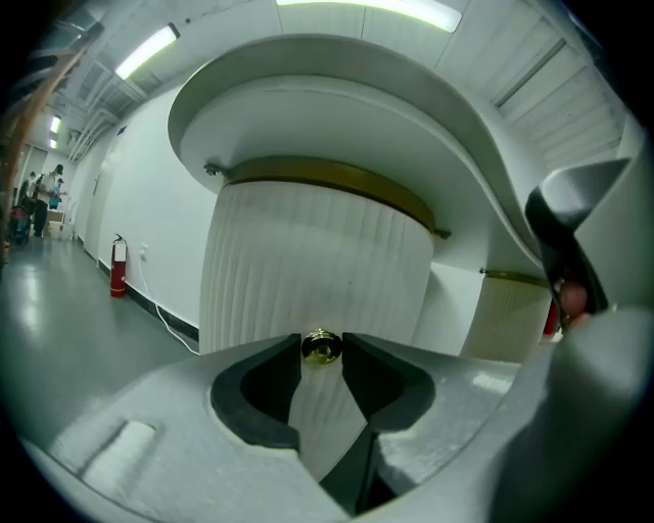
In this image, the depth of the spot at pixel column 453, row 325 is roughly 60 cm.
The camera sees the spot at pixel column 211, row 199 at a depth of 62 cm.
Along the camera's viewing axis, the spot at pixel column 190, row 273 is 62 cm out.
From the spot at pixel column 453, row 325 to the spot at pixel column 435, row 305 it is 17 cm.
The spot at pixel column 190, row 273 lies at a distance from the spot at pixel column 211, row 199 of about 38 cm.
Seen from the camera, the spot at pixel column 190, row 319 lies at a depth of 62 cm.
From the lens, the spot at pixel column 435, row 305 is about 59 cm away.
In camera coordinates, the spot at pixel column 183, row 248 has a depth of 62 cm.
